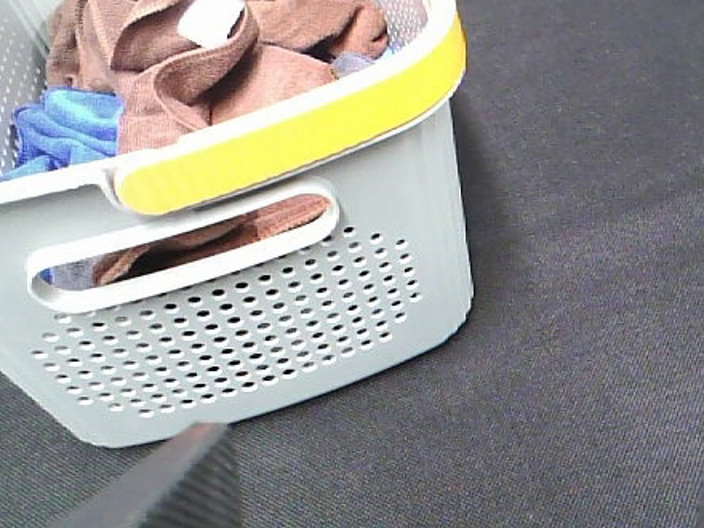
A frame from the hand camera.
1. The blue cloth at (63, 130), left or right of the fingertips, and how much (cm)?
23.6 cm left
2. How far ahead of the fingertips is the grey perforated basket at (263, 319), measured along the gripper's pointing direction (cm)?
23.4 cm
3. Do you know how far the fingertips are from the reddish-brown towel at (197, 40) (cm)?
39.9 cm
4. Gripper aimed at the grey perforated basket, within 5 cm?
No
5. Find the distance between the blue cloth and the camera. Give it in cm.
47.5 cm
